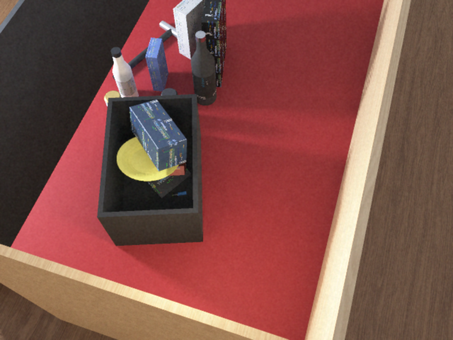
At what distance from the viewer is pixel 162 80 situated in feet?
5.355

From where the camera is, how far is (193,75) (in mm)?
1527

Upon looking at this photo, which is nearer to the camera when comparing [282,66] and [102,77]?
[282,66]

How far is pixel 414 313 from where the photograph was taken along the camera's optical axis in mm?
1911

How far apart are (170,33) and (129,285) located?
95.0 centimetres

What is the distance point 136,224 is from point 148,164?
0.179m

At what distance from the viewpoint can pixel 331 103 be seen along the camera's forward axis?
1641mm

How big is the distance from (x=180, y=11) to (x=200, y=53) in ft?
0.721

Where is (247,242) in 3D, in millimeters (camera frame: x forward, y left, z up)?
(1403, -62, -216)

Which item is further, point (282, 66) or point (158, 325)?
point (282, 66)

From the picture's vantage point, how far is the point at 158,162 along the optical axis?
127.7 centimetres

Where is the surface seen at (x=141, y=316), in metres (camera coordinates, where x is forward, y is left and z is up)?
(1.088, 0.197, -0.339)

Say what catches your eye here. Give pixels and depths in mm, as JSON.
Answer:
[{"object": "box", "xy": [158, 134], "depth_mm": 1275}]

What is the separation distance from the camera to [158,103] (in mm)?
1368

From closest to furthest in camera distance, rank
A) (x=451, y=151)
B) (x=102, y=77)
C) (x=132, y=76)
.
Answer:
(x=132, y=76)
(x=451, y=151)
(x=102, y=77)

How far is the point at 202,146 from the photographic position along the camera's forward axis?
5.134ft

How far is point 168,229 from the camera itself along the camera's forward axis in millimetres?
1308

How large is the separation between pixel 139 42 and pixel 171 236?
2.690 ft
